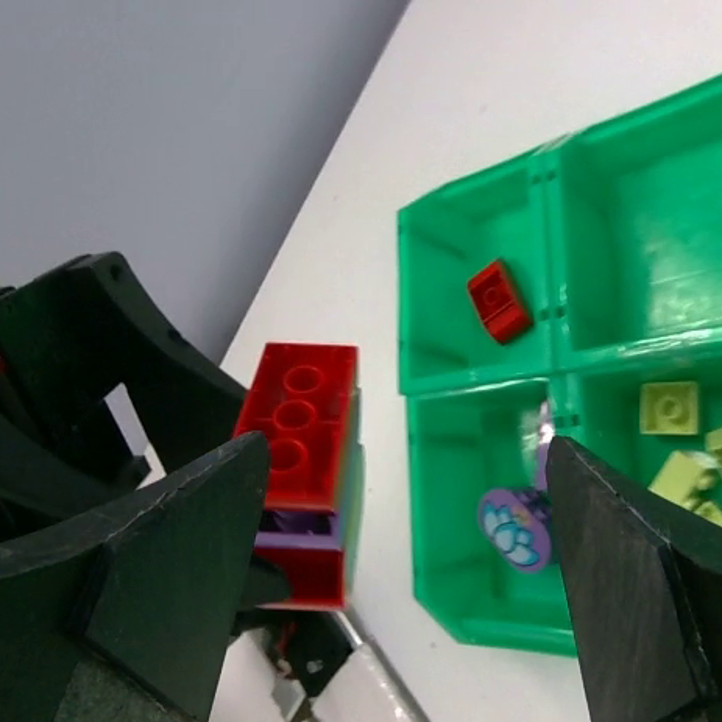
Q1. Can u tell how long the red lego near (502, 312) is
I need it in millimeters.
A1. 58 mm.

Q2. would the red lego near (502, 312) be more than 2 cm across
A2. Yes.

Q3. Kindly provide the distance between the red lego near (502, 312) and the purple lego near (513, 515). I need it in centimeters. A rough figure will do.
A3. 15 cm.

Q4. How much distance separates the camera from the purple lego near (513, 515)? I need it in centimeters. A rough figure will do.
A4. 42 cm.

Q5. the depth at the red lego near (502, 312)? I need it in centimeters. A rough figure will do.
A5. 45 cm.

